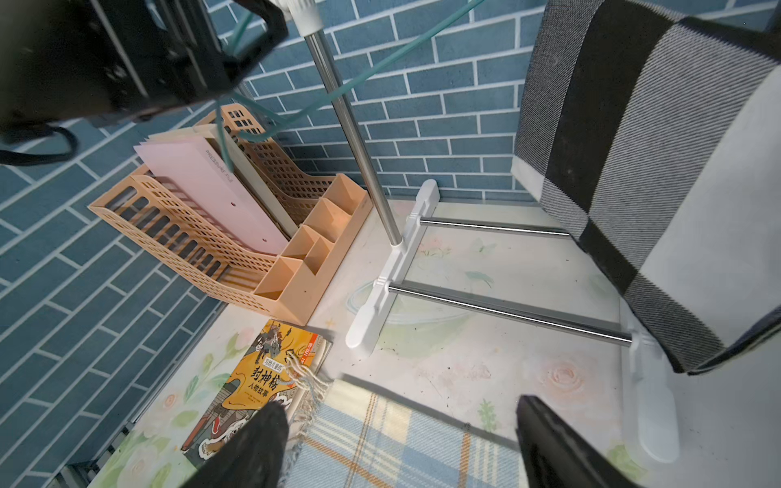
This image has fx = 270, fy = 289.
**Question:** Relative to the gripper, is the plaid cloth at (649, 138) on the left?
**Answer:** No.

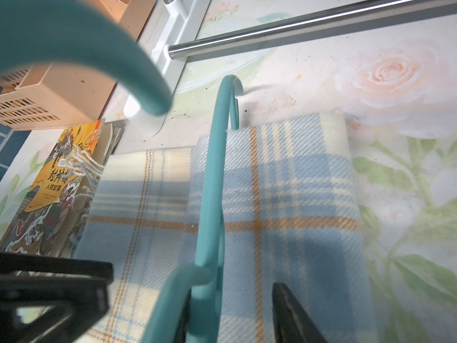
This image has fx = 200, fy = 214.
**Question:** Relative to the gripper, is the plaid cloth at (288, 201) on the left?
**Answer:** No.

